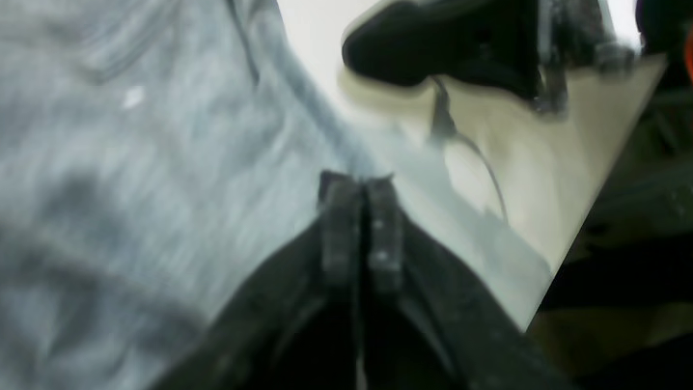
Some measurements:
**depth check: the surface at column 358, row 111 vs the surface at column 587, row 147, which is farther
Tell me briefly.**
The surface at column 587, row 147 is the more distant one.

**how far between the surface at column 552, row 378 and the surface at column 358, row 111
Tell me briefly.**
8.6 inches or so.

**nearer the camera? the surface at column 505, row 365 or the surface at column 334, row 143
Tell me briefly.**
The surface at column 505, row 365 sits closer.

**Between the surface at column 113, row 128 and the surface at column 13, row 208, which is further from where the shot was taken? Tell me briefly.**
I'd go with the surface at column 113, row 128.

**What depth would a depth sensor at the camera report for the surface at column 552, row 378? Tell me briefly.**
Close to 2.5 inches.

